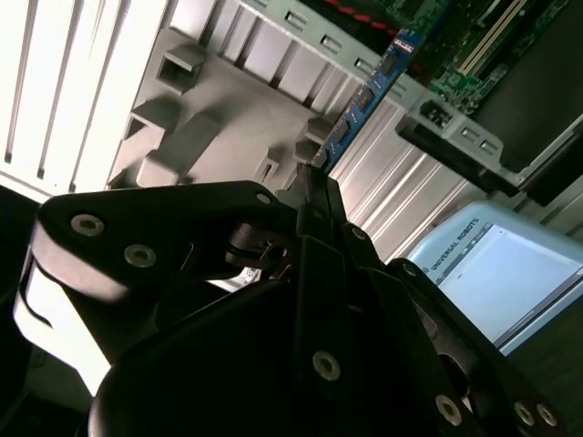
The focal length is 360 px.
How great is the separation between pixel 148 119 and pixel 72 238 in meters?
0.32

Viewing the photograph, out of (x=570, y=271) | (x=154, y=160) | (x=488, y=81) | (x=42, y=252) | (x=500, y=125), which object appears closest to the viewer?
(x=42, y=252)

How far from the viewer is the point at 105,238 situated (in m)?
0.07

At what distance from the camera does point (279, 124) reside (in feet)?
1.27

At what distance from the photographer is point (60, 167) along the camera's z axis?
0.44 metres

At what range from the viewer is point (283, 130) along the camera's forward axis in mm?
390

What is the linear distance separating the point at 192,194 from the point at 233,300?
35 mm

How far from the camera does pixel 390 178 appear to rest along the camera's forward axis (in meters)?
0.41

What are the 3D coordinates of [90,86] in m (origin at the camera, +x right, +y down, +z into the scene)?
(-0.214, -0.139, 0.383)

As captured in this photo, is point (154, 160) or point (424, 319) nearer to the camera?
point (424, 319)

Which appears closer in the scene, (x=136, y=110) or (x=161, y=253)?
(x=161, y=253)

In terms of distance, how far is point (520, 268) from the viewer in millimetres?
438

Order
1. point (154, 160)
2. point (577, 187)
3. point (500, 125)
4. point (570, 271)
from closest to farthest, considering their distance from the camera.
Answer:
point (154, 160), point (500, 125), point (577, 187), point (570, 271)

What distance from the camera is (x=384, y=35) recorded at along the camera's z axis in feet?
0.65

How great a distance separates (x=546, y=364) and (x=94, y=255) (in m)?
2.40

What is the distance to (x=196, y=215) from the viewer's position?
94mm

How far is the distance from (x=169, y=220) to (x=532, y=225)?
0.43m

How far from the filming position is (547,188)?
0.740 feet

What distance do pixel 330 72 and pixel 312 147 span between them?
0.249ft

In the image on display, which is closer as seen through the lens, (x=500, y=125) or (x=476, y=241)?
(x=500, y=125)

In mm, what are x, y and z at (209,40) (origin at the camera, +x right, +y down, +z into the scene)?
(-80, -173, 353)

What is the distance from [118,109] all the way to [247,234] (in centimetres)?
35.6

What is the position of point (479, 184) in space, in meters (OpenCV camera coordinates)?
(0.138, -0.023, 0.262)
